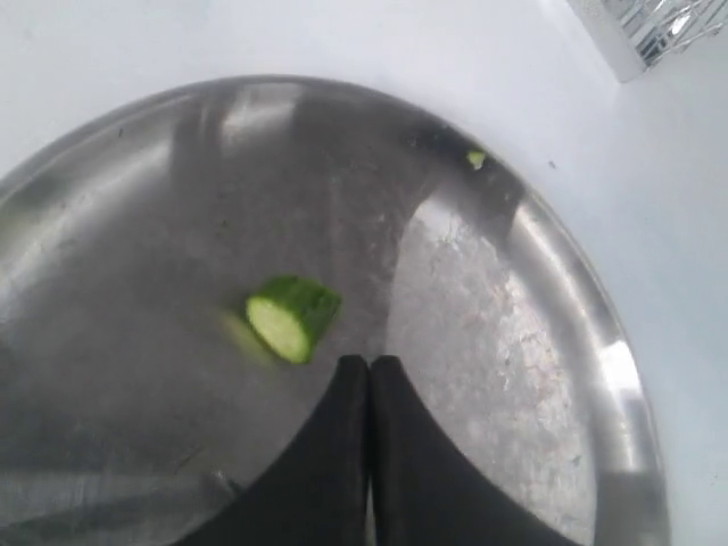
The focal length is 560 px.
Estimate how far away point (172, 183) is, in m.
0.16
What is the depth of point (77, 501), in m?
0.13
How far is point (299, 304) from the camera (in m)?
0.15
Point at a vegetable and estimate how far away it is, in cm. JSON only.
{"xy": [291, 312], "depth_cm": 15.0}
